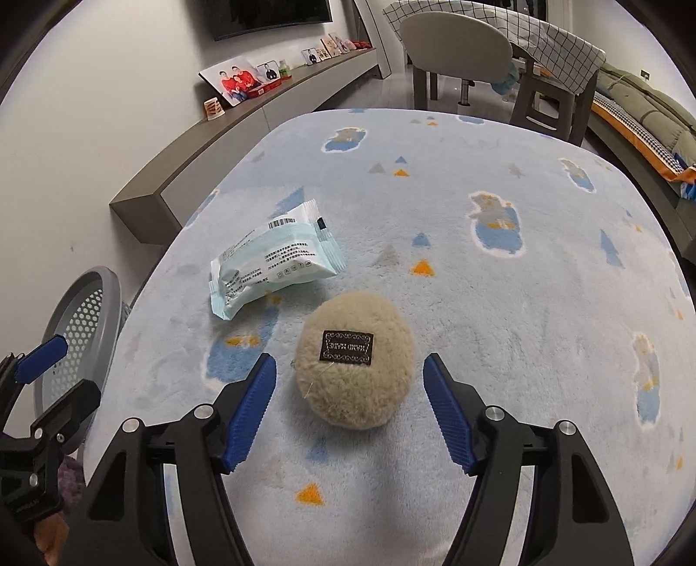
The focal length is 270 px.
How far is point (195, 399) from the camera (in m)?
0.161
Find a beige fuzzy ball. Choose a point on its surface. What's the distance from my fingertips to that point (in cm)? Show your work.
Where the fingertips would meet: at (351, 371), depth ≈ 12.9 cm
Beige fuzzy ball: at (351, 395), depth ≈ 11.8 cm
Ahead = object depth − fingertip depth = 11.8 − 12.9 = -1.1 cm
Right of the fingertips ≈ 0.0 cm
Down from the fingertips ≈ 0.9 cm
Distance = √(ahead² + right² + down²) = √((-1.1)² + 0.0² + 0.9²) = 1.4 cm
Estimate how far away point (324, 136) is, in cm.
34.6
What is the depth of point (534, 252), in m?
0.192
